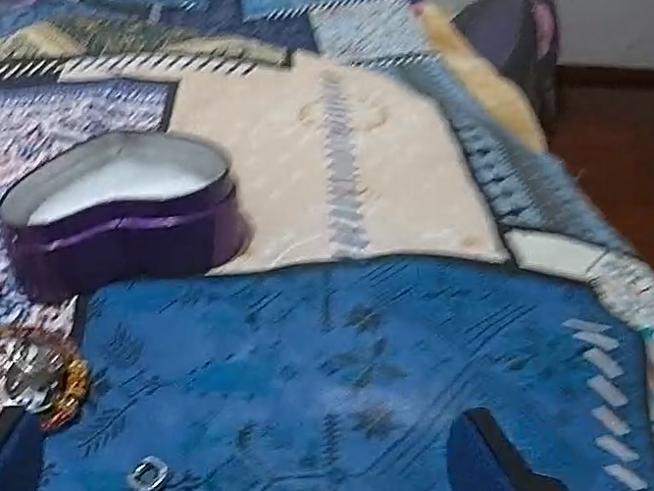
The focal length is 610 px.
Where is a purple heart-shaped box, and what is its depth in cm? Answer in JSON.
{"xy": [129, 202], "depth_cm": 22.7}
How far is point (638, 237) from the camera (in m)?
1.139
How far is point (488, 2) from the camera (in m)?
1.337
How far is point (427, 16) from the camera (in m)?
0.673
